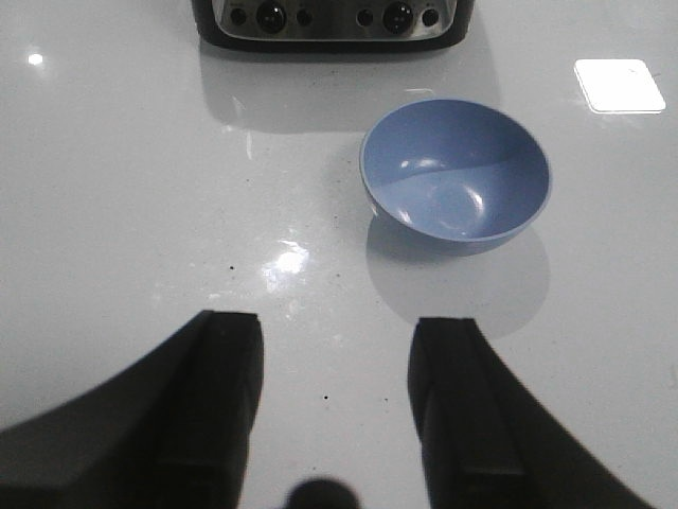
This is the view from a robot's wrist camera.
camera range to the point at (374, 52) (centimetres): 50
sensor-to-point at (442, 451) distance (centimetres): 8
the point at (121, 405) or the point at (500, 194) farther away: point at (500, 194)
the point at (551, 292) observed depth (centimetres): 37
